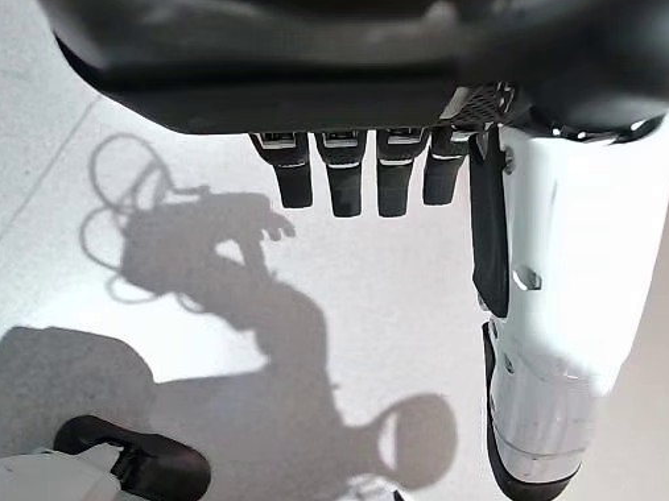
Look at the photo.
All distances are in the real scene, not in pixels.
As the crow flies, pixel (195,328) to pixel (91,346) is 11.7 cm.
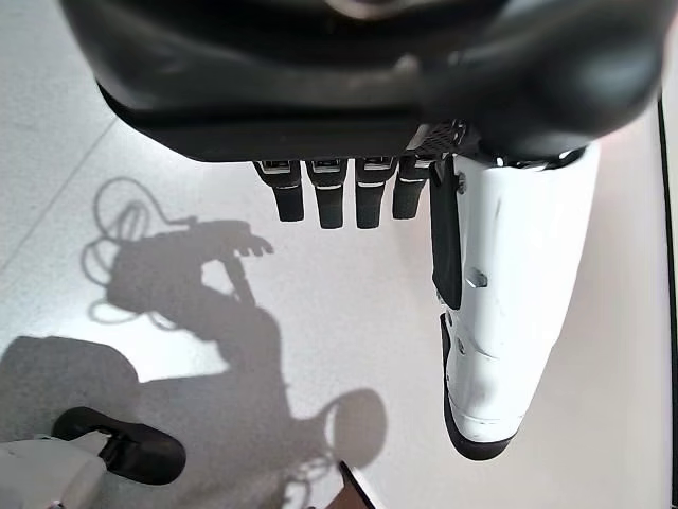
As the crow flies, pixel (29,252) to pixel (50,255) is 2.4 cm.
